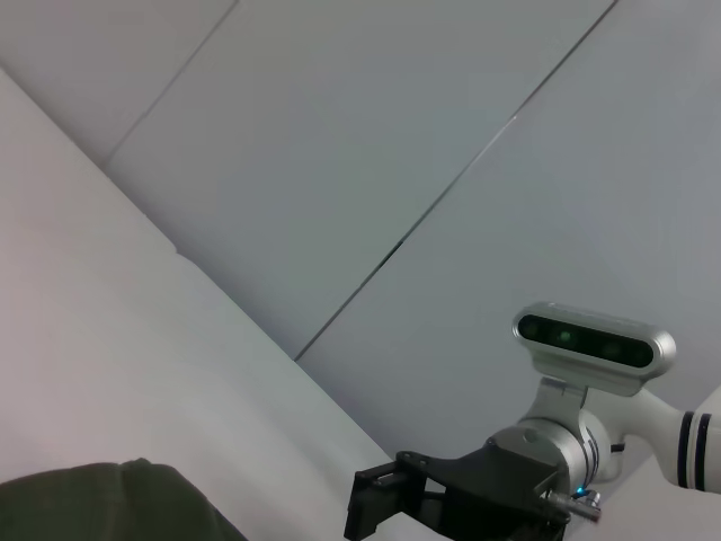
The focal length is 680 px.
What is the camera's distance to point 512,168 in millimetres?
855

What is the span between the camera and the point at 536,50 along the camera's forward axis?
2.793 feet

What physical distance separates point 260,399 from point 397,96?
44.2 cm

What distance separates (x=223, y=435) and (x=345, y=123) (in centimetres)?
49.5

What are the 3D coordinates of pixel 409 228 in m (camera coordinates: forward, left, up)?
(0.885, -0.073, 0.062)

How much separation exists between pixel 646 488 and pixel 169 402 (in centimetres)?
59.4

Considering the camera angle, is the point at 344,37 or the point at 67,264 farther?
the point at 344,37

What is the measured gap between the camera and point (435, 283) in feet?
2.869

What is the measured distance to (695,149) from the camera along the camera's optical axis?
0.804 m

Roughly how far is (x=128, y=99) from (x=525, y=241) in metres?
0.580

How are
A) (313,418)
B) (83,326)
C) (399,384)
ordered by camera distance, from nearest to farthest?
(83,326) → (313,418) → (399,384)

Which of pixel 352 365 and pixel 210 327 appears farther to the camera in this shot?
pixel 352 365

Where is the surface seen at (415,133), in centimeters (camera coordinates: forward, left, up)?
(88.6, -8.0, 18.4)

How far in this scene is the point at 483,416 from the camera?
33.61 inches

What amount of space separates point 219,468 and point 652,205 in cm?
59.2

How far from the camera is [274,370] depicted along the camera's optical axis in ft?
2.553

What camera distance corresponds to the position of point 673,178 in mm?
809

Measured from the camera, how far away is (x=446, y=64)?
2.880 feet

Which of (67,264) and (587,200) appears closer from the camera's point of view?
(67,264)

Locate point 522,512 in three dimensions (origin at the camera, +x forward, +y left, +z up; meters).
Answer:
(0.337, -0.082, -0.115)

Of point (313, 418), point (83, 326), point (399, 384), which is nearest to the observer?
point (83, 326)

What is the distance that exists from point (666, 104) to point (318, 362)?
1.734 feet

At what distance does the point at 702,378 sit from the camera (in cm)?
79.8
